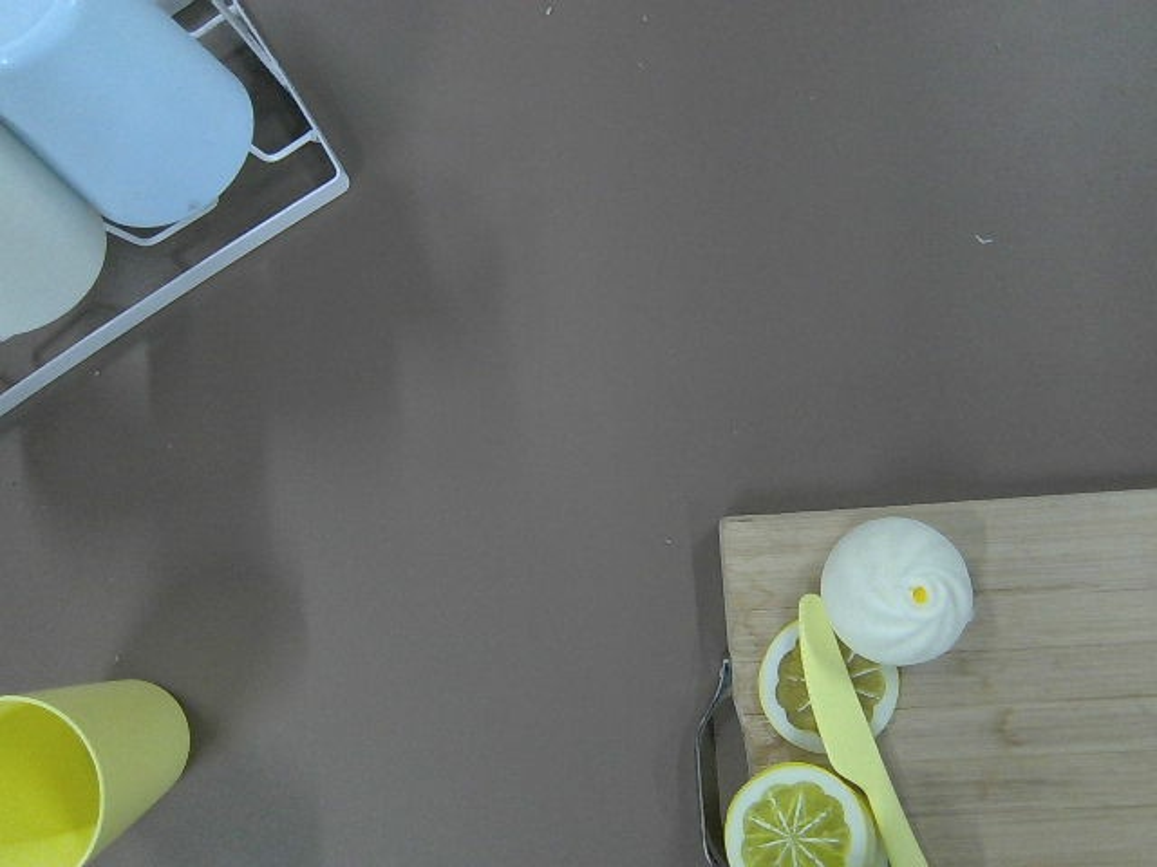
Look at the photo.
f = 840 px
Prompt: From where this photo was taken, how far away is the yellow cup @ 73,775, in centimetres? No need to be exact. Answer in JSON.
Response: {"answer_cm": 38}

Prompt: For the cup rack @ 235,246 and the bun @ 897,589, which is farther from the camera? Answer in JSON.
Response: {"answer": "cup rack"}

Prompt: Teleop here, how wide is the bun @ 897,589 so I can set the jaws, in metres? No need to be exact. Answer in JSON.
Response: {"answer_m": 0.06}

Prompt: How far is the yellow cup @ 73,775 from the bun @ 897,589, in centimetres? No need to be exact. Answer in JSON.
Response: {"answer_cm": 37}

